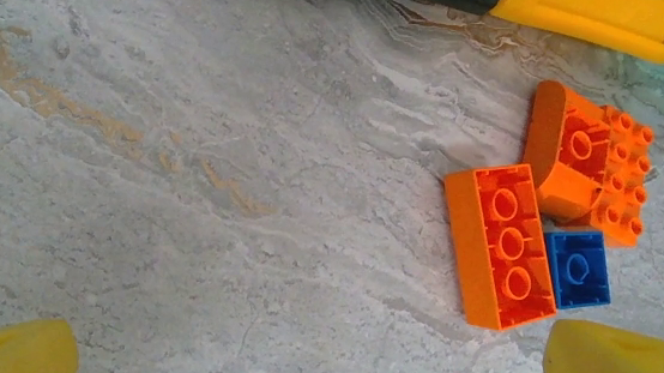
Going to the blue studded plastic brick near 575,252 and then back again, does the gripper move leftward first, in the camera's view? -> No
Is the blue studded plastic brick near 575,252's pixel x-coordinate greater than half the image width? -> Yes
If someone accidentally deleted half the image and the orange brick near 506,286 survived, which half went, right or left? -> Left
